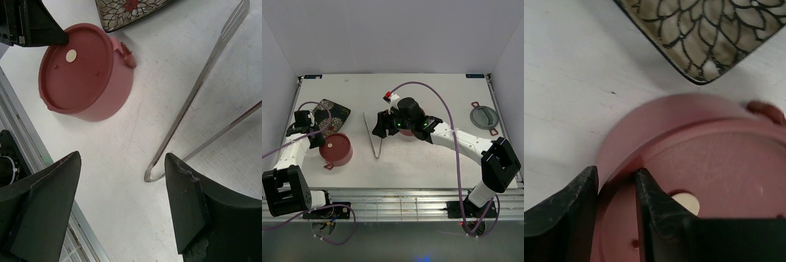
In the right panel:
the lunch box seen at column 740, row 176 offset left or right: Right: 69 mm
